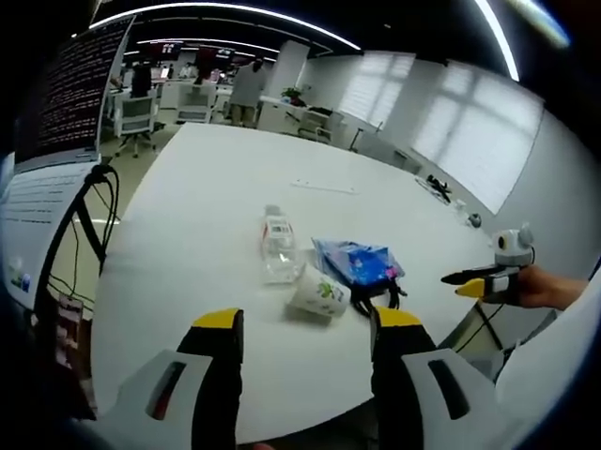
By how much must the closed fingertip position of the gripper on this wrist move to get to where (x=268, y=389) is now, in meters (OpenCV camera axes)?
(-0.047, 0.162, 0.064)

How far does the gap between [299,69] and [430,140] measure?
436.5cm

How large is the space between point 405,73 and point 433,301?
3.77 metres

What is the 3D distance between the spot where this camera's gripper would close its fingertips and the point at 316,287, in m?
0.15

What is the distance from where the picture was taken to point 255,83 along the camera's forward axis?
85.06 inches

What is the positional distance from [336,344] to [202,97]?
2719 mm

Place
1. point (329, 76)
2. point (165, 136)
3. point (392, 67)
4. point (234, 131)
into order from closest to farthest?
point (234, 131) → point (165, 136) → point (392, 67) → point (329, 76)

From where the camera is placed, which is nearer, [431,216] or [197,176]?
[197,176]

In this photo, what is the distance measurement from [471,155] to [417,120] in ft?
3.47

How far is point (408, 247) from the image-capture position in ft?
1.88

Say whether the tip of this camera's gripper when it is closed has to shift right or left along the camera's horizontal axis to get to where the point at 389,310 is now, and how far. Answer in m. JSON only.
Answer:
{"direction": "right", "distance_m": 0.048}

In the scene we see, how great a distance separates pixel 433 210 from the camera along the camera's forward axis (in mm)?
1012

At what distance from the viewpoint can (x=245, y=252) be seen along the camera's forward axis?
0.36 m

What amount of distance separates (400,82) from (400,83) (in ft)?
0.15

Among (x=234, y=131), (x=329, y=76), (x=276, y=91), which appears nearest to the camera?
(x=234, y=131)

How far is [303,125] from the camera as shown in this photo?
11.073ft

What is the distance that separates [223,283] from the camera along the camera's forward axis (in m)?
0.29

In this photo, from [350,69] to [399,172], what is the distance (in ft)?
12.90

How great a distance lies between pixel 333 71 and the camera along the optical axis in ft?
13.51

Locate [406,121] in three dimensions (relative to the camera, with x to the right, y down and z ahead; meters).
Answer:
(1.591, -1.657, 2.622)

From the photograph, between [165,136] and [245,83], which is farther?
[165,136]

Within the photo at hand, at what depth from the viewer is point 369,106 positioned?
3.26 meters

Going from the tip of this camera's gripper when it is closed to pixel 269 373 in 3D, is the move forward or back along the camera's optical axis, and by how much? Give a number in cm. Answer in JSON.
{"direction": "forward", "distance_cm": 8.2}

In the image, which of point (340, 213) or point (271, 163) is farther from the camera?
point (271, 163)

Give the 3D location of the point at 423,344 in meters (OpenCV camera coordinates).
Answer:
(0.050, 0.052, 0.064)

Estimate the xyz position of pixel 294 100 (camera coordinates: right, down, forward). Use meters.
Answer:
(-0.234, -2.282, 3.182)

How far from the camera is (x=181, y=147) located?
1.969 ft
